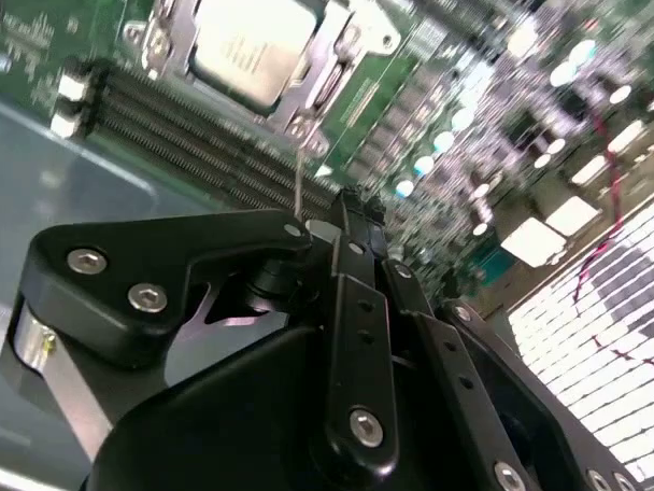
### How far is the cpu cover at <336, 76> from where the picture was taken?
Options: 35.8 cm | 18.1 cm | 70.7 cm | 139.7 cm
18.1 cm

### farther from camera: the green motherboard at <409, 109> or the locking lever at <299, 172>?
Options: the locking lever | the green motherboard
the locking lever

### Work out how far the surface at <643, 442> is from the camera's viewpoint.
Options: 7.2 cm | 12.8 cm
12.8 cm

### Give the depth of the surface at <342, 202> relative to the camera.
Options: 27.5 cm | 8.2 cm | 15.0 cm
15.0 cm

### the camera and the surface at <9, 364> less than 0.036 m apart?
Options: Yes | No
No

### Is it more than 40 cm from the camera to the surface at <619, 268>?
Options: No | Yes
No

